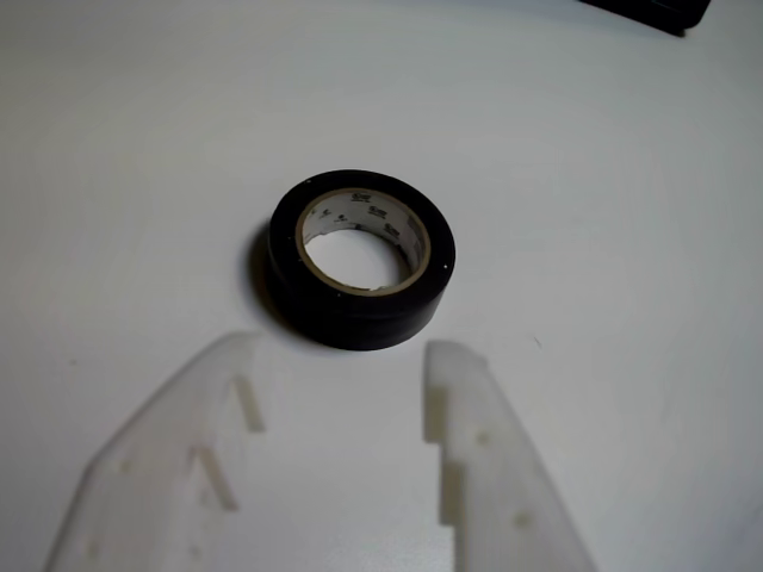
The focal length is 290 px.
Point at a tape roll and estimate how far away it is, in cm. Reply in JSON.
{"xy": [357, 303], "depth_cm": 21.4}
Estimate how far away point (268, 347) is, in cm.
24.2
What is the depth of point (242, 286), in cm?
26.3
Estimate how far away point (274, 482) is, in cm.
20.8
